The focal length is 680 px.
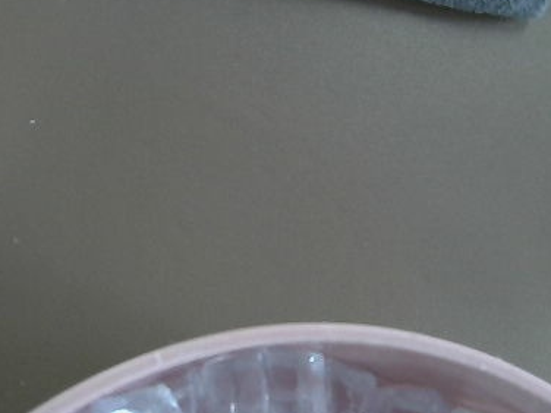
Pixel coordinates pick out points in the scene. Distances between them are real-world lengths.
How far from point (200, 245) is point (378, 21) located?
0.339ft

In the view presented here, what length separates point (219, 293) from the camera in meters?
0.230

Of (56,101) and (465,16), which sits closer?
(56,101)

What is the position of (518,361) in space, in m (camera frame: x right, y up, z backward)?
(0.086, -0.055, -0.244)

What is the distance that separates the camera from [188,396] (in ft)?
0.530

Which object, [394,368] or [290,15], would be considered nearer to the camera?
[394,368]

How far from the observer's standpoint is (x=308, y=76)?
0.790ft

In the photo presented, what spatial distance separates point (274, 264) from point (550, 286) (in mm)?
101

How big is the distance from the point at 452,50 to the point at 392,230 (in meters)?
0.070

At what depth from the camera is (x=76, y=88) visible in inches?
9.01

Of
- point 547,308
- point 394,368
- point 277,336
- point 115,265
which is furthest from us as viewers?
point 547,308

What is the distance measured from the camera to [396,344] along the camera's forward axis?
0.137 meters

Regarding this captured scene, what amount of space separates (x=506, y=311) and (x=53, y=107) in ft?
0.570

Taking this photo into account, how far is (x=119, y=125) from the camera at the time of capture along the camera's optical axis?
0.230 meters

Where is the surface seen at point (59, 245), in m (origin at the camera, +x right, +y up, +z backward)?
(-0.072, -0.013, -0.224)

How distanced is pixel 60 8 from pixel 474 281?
173 millimetres

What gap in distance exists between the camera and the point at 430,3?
0.250 metres

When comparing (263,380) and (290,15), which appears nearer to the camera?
(263,380)

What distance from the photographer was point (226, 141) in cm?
23.5

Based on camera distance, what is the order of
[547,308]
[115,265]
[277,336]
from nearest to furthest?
[277,336] → [115,265] → [547,308]

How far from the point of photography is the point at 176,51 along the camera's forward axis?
0.235 meters

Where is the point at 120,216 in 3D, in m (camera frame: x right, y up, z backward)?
(-0.052, -0.003, -0.228)

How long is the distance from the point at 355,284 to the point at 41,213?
110 millimetres
